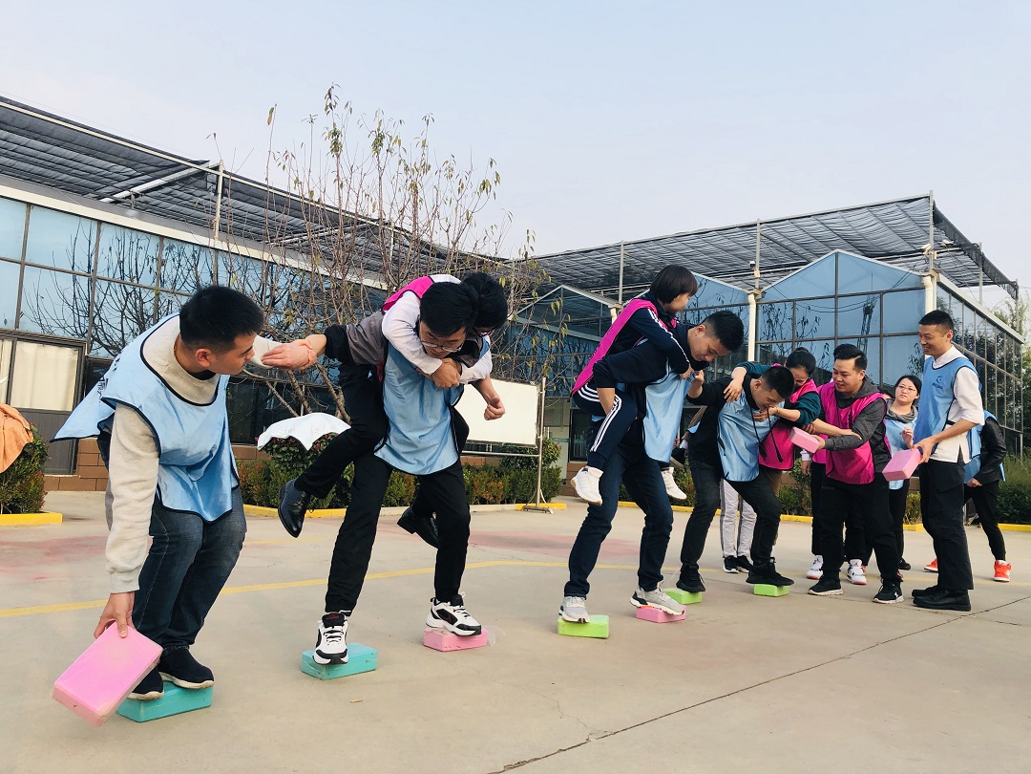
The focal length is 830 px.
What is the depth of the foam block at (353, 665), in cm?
295.3
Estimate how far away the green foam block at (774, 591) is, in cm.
514.2
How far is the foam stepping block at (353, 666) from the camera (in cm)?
295.3
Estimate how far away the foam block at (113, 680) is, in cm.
222.9
